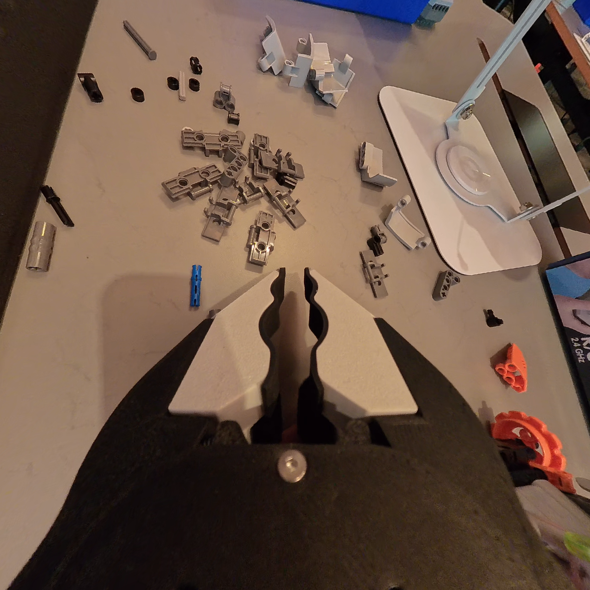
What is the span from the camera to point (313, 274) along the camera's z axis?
0.124 m

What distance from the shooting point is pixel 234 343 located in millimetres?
83

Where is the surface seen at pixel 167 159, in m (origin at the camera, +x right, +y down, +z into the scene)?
(-0.083, -0.087, 0.160)

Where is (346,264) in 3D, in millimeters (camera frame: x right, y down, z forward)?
(39, -23, 186)

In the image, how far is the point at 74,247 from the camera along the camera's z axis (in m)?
0.128

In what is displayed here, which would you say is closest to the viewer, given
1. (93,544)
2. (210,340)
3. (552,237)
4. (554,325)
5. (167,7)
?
(93,544)

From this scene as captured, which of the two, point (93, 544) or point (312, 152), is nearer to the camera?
point (93, 544)

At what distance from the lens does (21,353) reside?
0.356 feet

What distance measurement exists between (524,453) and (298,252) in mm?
180

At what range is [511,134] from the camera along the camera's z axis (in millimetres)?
359

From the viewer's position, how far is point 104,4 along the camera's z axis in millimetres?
179

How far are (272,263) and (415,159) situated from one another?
0.201m

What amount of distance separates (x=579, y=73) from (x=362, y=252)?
2.333 metres

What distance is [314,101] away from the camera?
0.229 meters

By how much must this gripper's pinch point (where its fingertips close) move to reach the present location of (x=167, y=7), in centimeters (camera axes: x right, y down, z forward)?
(-10.3, -21.6, 4.6)

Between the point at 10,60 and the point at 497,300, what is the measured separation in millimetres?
375

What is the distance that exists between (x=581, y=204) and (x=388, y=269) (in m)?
0.415

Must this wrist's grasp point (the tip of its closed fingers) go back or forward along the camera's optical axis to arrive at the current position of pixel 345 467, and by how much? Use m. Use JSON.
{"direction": "back", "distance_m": 0.103}

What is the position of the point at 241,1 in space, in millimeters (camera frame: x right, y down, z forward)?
(-51, -278, 234)

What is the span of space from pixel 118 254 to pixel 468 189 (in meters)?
0.314

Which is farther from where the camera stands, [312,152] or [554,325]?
[554,325]

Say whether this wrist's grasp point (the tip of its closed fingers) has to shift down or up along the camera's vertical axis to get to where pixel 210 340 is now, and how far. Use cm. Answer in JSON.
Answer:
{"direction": "down", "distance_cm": 3.0}

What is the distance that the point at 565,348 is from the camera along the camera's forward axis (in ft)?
0.817

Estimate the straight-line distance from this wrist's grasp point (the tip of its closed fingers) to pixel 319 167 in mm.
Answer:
109

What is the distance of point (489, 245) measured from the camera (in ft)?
0.825

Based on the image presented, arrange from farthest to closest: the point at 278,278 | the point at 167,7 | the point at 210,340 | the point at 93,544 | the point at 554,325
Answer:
the point at 554,325 > the point at 167,7 > the point at 278,278 > the point at 210,340 > the point at 93,544

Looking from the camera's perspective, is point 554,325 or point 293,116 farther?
point 554,325
